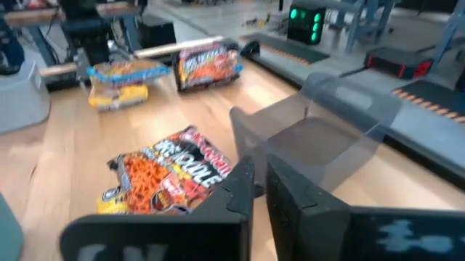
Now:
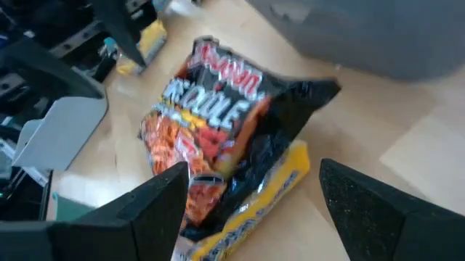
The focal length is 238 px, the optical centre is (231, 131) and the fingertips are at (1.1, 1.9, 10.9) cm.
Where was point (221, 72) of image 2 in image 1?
[207, 154]
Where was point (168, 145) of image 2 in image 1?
[155, 180]
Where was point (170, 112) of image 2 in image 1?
[159, 160]
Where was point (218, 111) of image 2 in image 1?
[201, 175]
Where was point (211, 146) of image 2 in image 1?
[191, 191]
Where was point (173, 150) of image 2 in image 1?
[158, 184]
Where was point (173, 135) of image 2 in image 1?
[161, 175]
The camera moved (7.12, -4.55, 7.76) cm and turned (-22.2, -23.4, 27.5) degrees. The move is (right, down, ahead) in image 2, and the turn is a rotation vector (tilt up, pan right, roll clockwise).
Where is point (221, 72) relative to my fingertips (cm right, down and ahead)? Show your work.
Same point in image 1: (207, 154)
Lens distortion: small
Corrected for the turn = (207, 154) rotated by (22.2, 23.4, -27.5) degrees = (296, 45)
Shift in x = 296 - 221 = 75 px
Pixels from centre = 296 - 231 = 65 px
Depth = (focal length * move right - pixels from centre * move ahead) / shift = (238 * 7.12 - 65 * 7.76) / 75 = (1694.56 - 504.4) / 75 = 1190.16 / 75 = 15.9 cm
Right of the camera = (x - centre x) * depth / focal length = (221 - 231) * 15.9 / 238 = -0.7 cm
Down from the camera = (y - centre y) * depth / focal length = (72 - 131) * 15.9 / 238 = -3.9 cm
From the fingertips = (right, down, depth) - fingertips = (-0.7, -3.9, 15.9) - (1.1, 1.9, 10.9) = (-1.8, -5.8, 5.0) cm
Would the fingertips close on that exact spot? no
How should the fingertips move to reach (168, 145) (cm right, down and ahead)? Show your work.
Same point in image 1: (155, 180)
Lens distortion: small
Corrected for the turn = (155, 180) rotated by (22.2, 23.4, -27.5) degrees = (261, 94)
Shift in x = 261 - 168 = 93 px
Pixels from centre = 261 - 231 = 30 px
Depth = (focal length * move right - pixels from centre * move ahead) / shift = (238 * 7.12 - 30 * 7.76) / 93 = (1694.56 - 232.8) / 93 = 1461.76 / 93 = 15.7 cm
Right of the camera = (x - centre x) * depth / focal length = (168 - 231) * 15.7 / 238 = -4.2 cm
Down from the camera = (y - centre y) * depth / focal length = (145 - 131) * 15.7 / 238 = 0.9 cm
From the fingertips = (right, down, depth) - fingertips = (-4.2, 0.9, 15.7) - (1.1, 1.9, 10.9) = (-5.3, -1.0, 4.8) cm
Would the fingertips close on that exact spot? no
